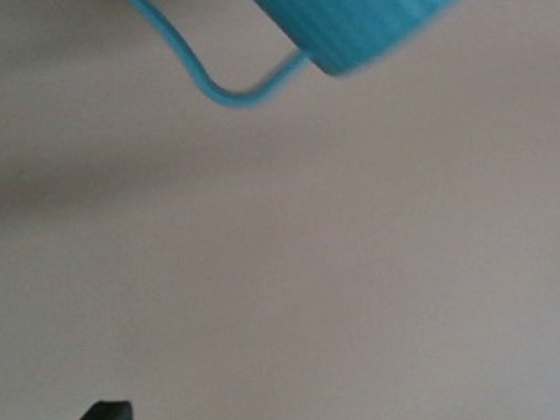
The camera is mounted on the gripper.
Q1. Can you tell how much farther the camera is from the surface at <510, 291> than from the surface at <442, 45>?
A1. 0.126m

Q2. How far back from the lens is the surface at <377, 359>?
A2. 0.598m

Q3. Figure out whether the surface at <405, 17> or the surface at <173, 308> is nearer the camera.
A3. the surface at <405, 17>

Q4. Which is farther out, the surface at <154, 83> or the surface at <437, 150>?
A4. the surface at <437, 150>

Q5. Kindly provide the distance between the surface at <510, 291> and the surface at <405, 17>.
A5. 0.496m

